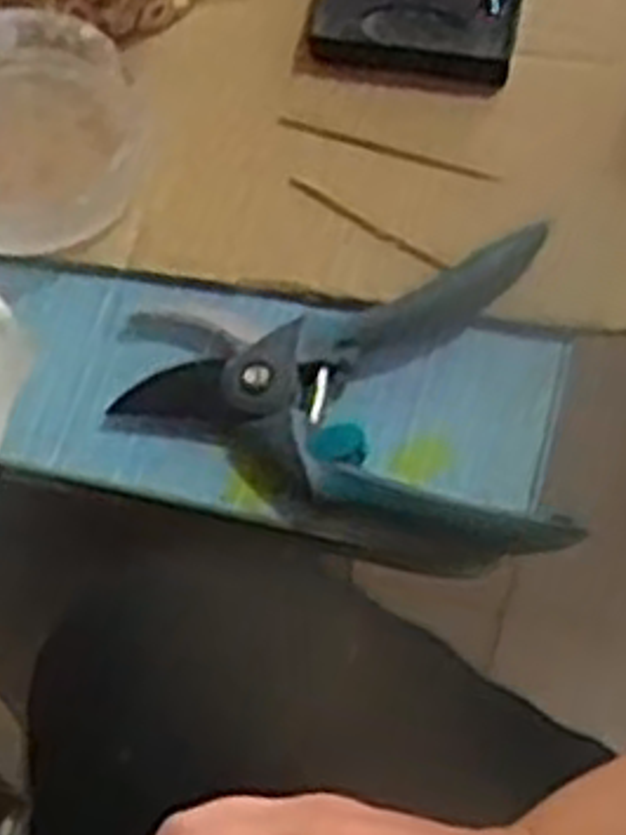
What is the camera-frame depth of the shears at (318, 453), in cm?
60.6
